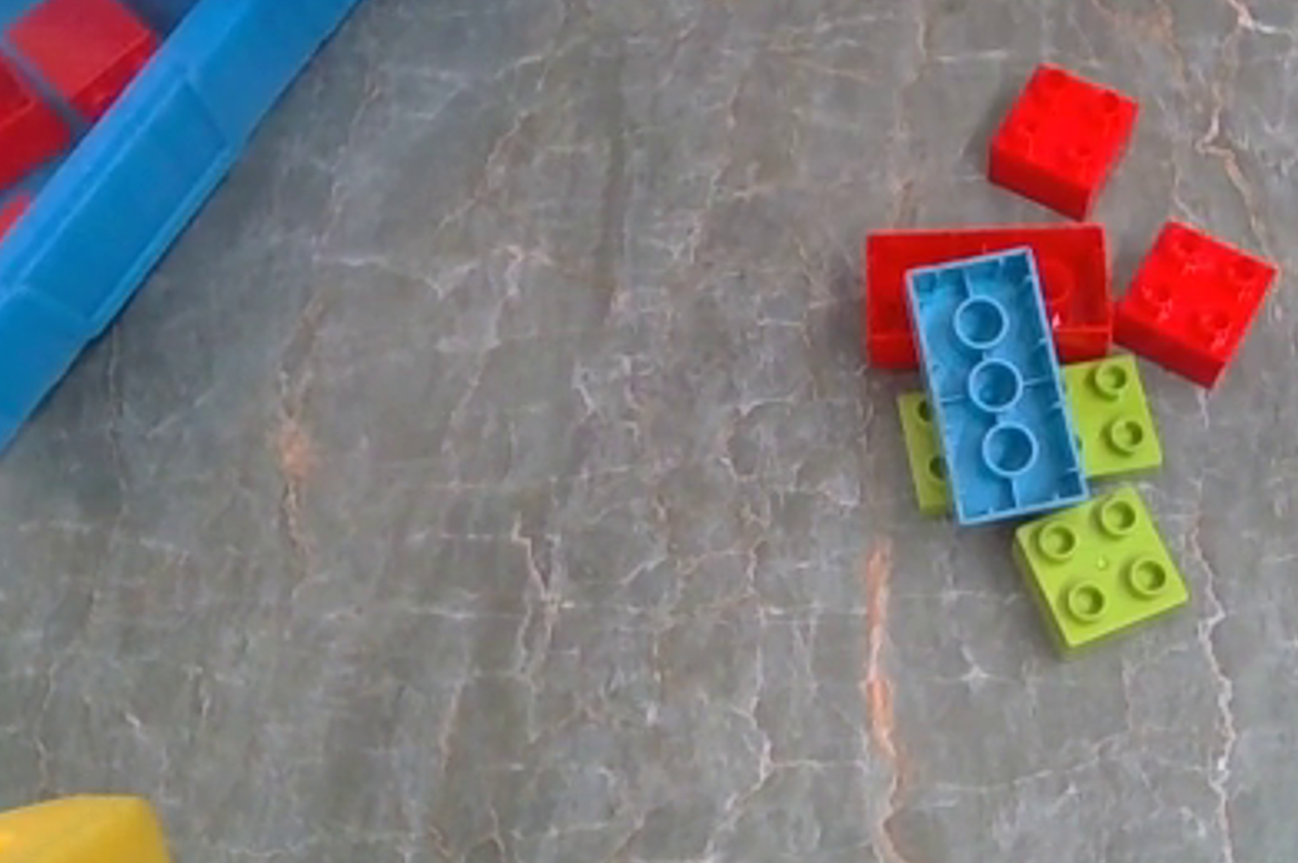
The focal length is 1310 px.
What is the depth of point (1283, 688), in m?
0.318
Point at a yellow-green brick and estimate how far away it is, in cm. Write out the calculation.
Location: (1097, 565)
Edges: (1034, 600), (1159, 538)
Size in the image = √((1159 - 1034)² + (600 - 538)²) = 140 px
Physical size ≈ 3.4 cm
Distance from the camera = focal length · physical size / size in the image = 1310 · 3.4 / 140 = 31.8 cm
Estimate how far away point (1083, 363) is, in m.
0.347
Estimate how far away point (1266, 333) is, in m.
0.356
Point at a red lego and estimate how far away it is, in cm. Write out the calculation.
Location: (1060, 141)
Edges: (1035, 197), (1086, 82)
Size in the image = √((1086 - 1035)² + (197 - 82)²) = 126 px
Physical size ≈ 3.6 cm
Distance from the camera = focal length · physical size / size in the image = 1310 · 3.6 / 126 = 37.4 cm
